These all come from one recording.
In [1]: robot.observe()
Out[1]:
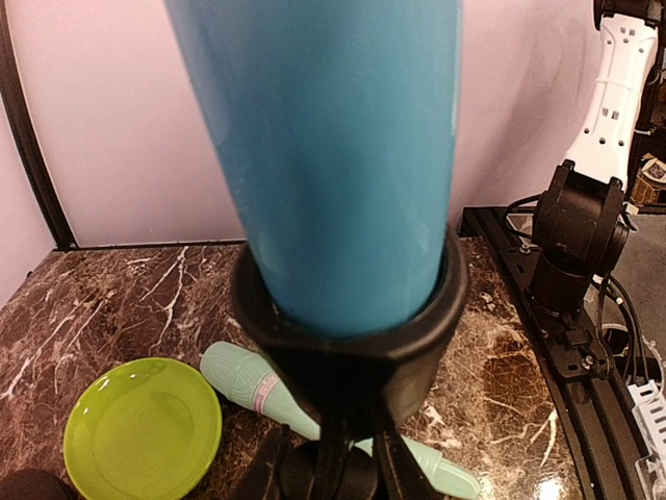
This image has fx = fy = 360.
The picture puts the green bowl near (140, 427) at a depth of 251mm.
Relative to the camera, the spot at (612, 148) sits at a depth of 226mm.
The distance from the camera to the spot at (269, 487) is 60mm.
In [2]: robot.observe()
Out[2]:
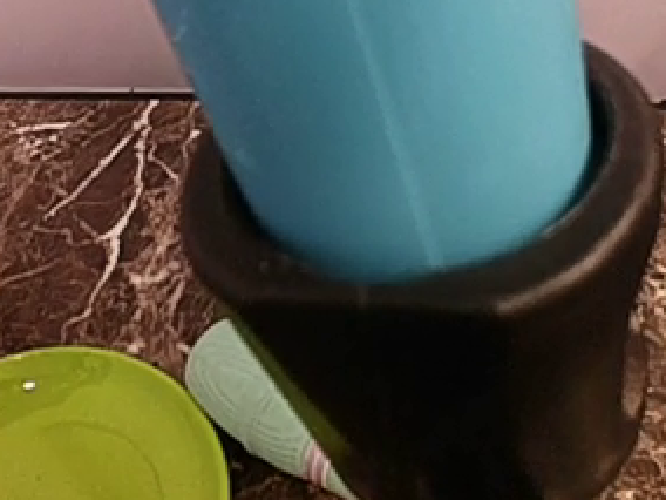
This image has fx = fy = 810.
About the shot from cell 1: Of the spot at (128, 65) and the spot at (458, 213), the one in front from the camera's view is the spot at (128, 65).
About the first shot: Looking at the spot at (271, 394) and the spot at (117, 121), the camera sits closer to the spot at (271, 394).
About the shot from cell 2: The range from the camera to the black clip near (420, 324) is 54mm.
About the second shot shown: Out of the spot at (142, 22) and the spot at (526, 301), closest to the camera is the spot at (526, 301).
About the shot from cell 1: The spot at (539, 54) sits 373mm from the camera.
